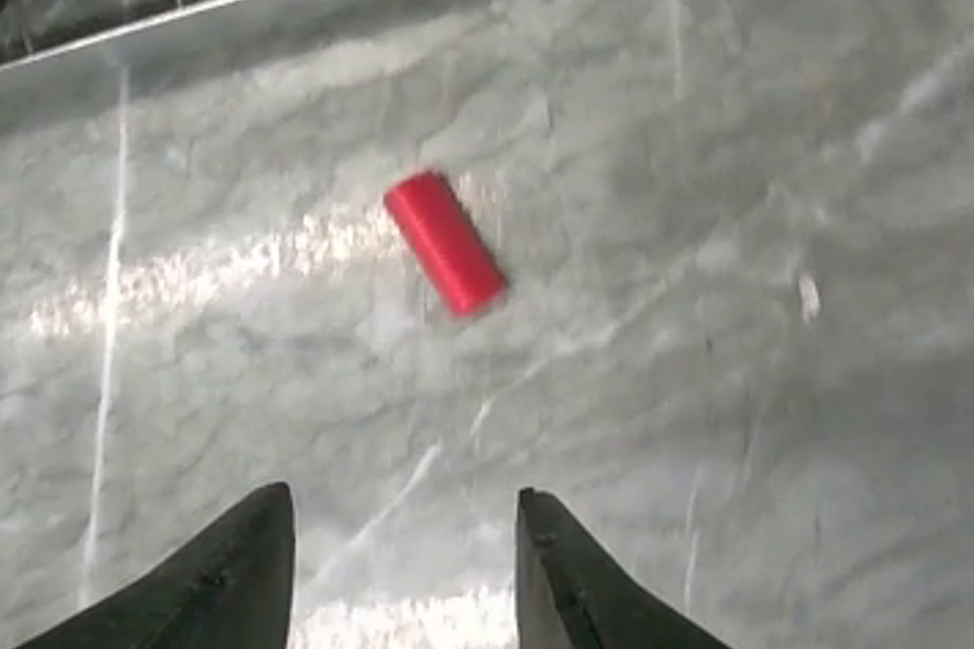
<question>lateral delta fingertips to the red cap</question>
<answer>Should be 0.007 m to the right.</answer>
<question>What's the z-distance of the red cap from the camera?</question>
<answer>Maybe 0.222 m.</answer>
